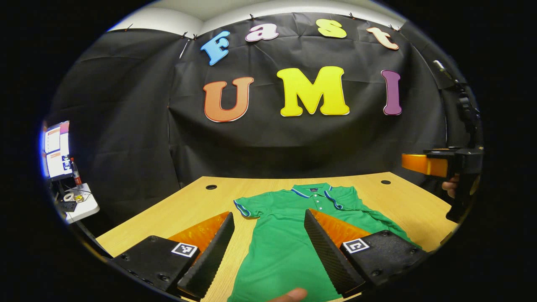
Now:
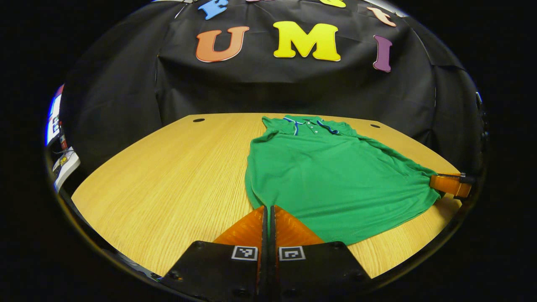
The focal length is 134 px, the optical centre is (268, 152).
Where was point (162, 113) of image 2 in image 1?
[177, 170]
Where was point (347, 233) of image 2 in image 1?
out of view
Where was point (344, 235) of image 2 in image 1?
out of view
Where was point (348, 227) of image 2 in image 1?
out of view
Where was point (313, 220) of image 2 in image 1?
out of view
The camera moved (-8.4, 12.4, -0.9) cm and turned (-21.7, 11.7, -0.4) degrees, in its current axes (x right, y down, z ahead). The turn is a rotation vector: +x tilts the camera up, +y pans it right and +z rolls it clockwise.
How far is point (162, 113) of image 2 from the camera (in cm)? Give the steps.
In image 1: (177, 170)
Lens distortion: too large to triangulate
Depth ≈ 64.1 cm
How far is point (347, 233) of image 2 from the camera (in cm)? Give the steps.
In image 1: out of view, so can't triangulate
Depth ≈ 11.4 cm
